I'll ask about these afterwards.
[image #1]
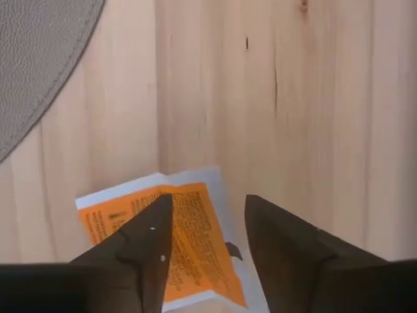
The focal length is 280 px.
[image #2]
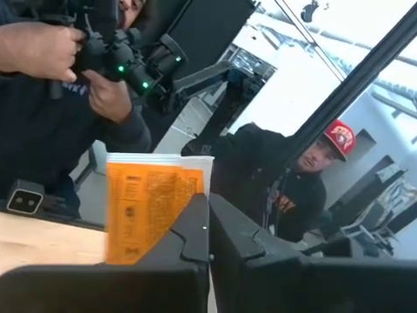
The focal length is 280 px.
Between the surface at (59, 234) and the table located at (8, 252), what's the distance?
0.090 m
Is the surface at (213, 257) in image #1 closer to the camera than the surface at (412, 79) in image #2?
yes
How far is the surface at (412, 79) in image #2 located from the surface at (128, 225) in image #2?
5.173 m
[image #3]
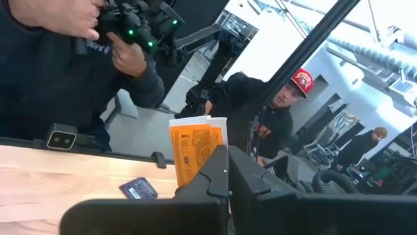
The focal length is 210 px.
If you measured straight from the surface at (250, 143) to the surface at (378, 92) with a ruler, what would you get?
4.855 m
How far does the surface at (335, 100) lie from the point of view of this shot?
4.522 m
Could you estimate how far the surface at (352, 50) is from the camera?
4.218 m
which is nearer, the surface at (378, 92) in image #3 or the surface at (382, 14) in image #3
the surface at (382, 14) in image #3
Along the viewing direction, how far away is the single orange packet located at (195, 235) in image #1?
0.137 m
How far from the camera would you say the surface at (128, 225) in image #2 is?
0.120 m
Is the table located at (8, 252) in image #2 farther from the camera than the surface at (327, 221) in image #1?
yes
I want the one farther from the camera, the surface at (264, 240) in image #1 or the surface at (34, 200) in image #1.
the surface at (34, 200) in image #1
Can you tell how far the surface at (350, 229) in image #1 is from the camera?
0.145 m
